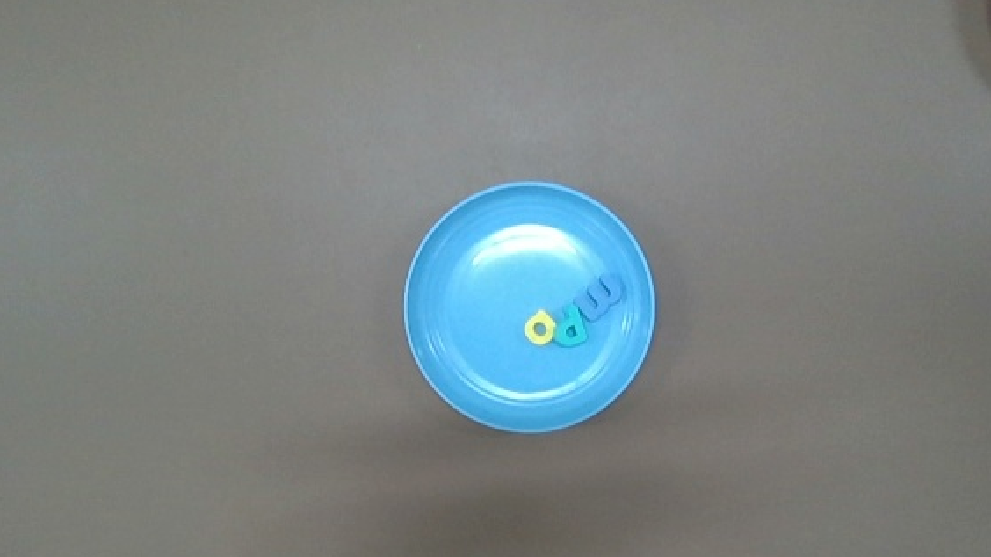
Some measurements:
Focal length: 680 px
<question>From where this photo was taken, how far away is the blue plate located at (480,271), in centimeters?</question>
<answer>I'd estimate 55.2 cm.</answer>
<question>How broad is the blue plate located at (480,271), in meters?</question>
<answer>Around 0.199 m across.</answer>
